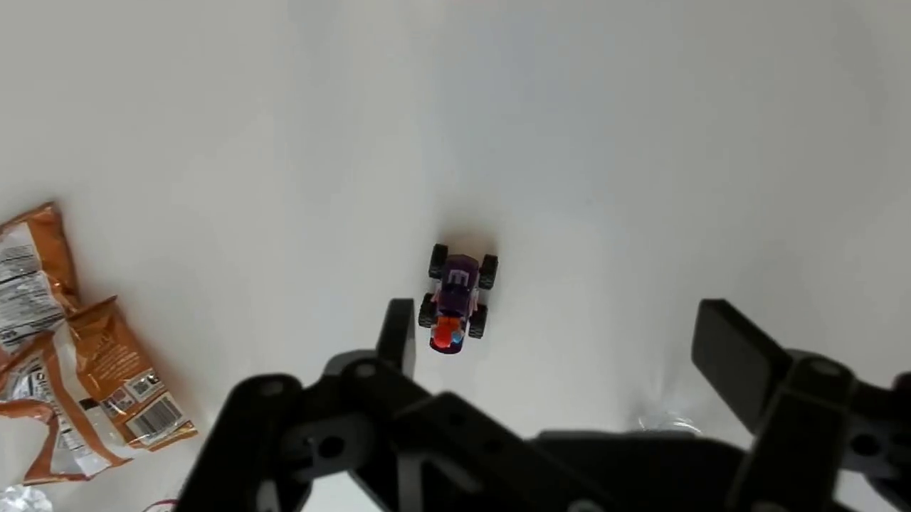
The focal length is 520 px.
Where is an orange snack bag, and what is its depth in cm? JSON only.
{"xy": [80, 382], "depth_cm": 42.1}
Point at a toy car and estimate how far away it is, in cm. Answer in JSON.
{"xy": [463, 276], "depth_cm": 37.6}
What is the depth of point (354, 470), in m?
0.116
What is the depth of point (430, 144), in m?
0.413
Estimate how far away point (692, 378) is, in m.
0.413
